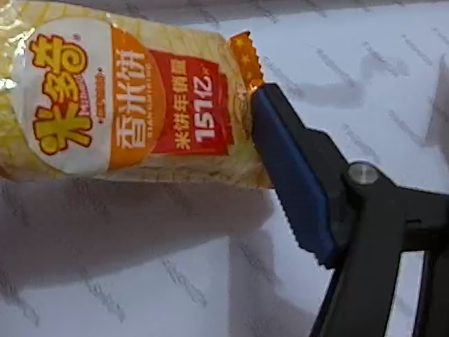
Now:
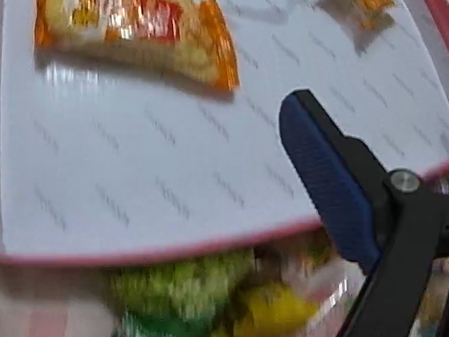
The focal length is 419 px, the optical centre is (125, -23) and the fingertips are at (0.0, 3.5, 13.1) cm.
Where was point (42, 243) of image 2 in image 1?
out of view
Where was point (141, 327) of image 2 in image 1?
out of view
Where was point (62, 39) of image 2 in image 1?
[19, 176]
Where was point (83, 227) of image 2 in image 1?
out of view
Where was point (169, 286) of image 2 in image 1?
out of view
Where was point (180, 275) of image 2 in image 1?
out of view
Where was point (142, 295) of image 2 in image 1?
out of view
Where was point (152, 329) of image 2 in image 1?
out of view
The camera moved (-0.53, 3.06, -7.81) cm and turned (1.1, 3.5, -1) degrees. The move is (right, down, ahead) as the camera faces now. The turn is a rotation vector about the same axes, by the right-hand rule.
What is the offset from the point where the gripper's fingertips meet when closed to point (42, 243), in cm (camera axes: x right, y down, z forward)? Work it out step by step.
In image 1: out of view, so can't triangulate
Depth by eye ≈ 14.7 cm
Right of the camera ≈ -3.5 cm
Down from the camera ≈ 11.1 cm
Offset = (right, down, depth) - fingertips = (-3.5, 11.1, 14.7) - (0.0, 3.5, 13.1) = (-3.5, 7.6, 1.6) cm
Would the fingertips close on that exact spot? no
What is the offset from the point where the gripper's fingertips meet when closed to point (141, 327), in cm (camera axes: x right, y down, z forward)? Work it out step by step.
In image 1: out of view, so can't triangulate
Depth by eye ≈ 11.7 cm
Right of the camera ≈ 0.6 cm
Down from the camera ≈ 13.2 cm
Offset = (right, down, depth) - fingertips = (0.6, 13.2, 11.7) - (0.0, 3.5, 13.1) = (0.6, 9.7, -1.4) cm
Would the fingertips close on that exact spot? no
